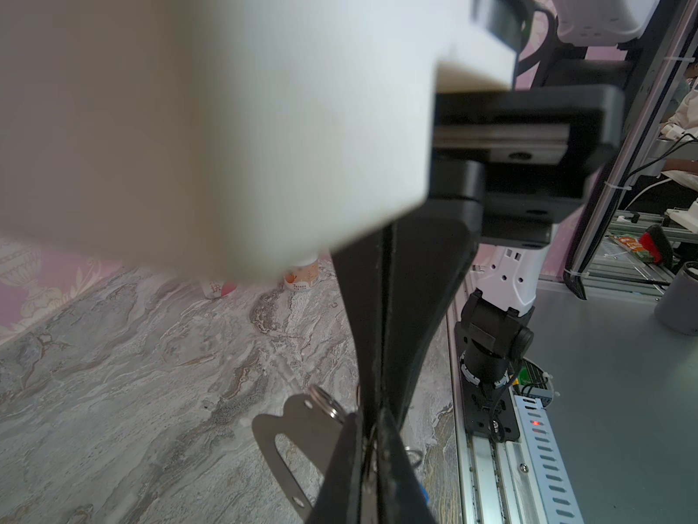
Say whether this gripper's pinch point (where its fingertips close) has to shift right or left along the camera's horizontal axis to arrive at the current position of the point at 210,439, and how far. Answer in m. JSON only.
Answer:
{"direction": "left", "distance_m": 0.179}

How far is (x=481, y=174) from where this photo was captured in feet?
0.241

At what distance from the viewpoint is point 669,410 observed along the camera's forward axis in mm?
405

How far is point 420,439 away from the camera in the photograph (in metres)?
0.383

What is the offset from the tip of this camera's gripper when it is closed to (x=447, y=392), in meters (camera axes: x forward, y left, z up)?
(0.341, -0.144, -0.134)

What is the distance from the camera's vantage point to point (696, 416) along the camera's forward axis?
0.396 meters

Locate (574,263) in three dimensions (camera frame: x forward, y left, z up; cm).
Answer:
(62.3, -51.0, -0.4)

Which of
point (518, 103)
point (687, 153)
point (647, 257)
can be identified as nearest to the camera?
point (518, 103)

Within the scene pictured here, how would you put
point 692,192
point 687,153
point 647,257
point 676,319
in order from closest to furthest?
point 687,153 → point 676,319 → point 647,257 → point 692,192

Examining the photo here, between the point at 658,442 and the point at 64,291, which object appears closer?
the point at 658,442

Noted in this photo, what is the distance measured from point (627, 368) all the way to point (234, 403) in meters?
0.631

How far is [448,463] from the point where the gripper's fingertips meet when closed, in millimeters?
342

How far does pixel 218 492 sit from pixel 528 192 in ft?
1.355

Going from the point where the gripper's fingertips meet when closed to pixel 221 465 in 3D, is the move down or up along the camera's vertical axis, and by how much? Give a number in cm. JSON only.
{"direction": "down", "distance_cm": 17.5}

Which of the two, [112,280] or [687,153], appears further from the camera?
[112,280]

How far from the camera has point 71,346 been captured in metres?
0.509

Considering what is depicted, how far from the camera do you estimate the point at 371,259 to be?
0.085 metres

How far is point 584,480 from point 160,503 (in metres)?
0.486

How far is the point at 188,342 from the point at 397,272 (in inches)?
20.90

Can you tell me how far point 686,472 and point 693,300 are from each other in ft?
1.059

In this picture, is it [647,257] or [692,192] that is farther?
[692,192]

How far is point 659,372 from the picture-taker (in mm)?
457

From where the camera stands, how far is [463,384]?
0.441 meters

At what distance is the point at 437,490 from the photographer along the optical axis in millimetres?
336

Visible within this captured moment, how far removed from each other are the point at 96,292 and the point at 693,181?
1.737 m

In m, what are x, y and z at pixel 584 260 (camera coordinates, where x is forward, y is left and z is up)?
(0.612, -0.524, 0.003)

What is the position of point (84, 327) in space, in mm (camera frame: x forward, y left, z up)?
(545, 453, -106)
